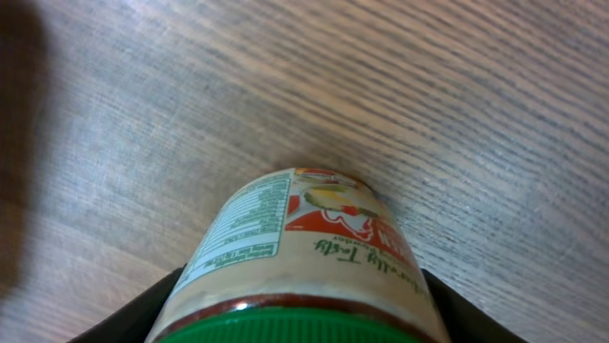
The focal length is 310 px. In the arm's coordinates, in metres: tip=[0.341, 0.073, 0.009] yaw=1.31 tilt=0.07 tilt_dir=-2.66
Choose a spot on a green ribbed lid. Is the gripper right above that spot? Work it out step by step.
Green ribbed lid: pixel (271, 324)
Spot straight below the gripper: (304, 239)
Gap right in the picture ≈ -0.003 m
Gap up in the picture ≈ 0.025 m, ignoring height (the point only appears below the landing spot because of the viewpoint)
Picture right, in the arm's axes = (cos(yaw), sin(yaw)) = (cos(1.31), sin(1.31)) = (0.258, 0.966)
Picture up, in the arm's axes = (-sin(yaw), cos(yaw)) = (-0.966, 0.258)
Move = gap right × picture right + gap up × picture up = -0.003 × (0.258, 0.966) + 0.025 × (-0.966, 0.258) = (-0.025, 0.004) m
New position = tip + move = (0.341, 0.073) + (-0.025, 0.004) = (0.316, 0.077) m
Length of the move = √((-0.025)² + 0.004²) = 0.025 m
Lined up (within 0.02 m)? 0.025 ≥ 0.02, so no
